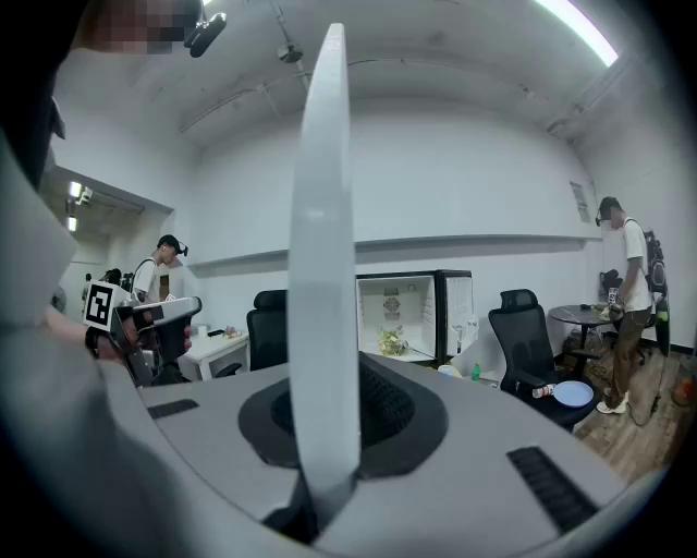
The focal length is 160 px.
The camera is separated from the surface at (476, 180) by 1.044m.
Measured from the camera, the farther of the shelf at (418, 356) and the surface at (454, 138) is the surface at (454, 138).
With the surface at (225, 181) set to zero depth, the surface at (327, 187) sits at -1.279m.
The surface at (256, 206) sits 1.261m from the camera.
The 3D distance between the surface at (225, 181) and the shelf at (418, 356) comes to 2.212m.
